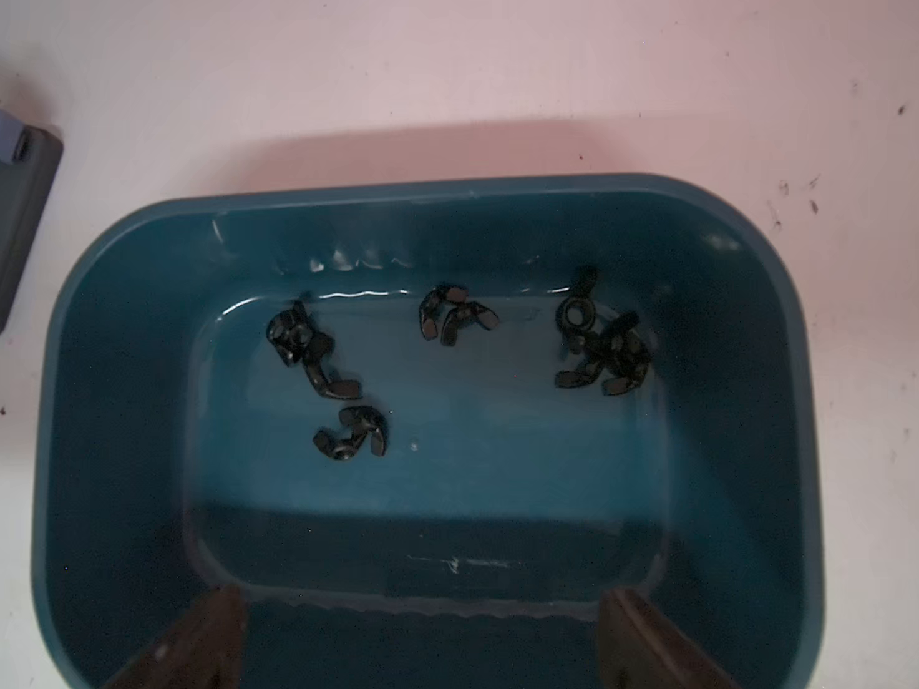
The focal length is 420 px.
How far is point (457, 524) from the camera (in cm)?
19.2
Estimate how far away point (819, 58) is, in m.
0.19
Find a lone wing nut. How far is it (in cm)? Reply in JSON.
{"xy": [350, 433], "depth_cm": 20.0}
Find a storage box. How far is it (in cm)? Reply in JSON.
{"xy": [108, 454], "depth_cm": 17.0}
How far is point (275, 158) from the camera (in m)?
0.22
